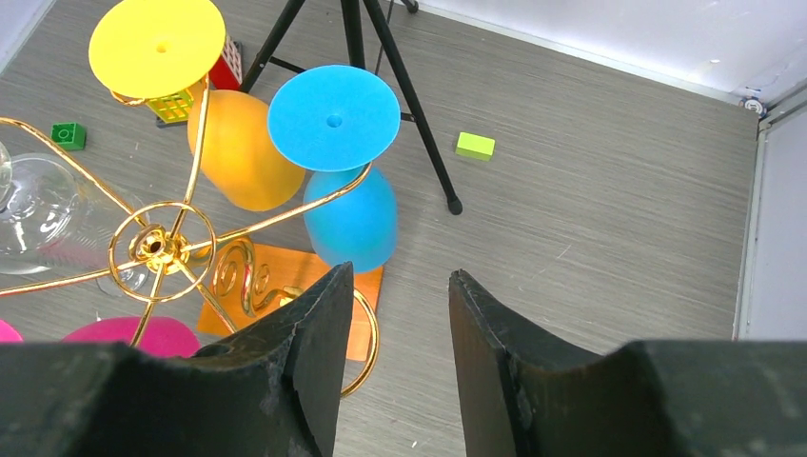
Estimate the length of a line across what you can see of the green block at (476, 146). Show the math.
True size: about 5.0 cm
Opposite edges: (458, 142), (493, 151)
Apparent size = sqrt((493 - 458)^2 + (151 - 142)^2) = 36 px
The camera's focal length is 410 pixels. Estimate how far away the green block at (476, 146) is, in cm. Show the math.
Depth = focal length * true size / apparent size = 410 * 5.0 / 36 = 56.9 cm
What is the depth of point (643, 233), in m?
0.570
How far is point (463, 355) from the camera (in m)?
0.108
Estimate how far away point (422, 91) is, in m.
0.621
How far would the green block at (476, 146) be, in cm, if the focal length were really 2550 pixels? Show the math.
Depth = focal length * true size / apparent size = 2550 * 5.0 / 36 = 354.2 cm
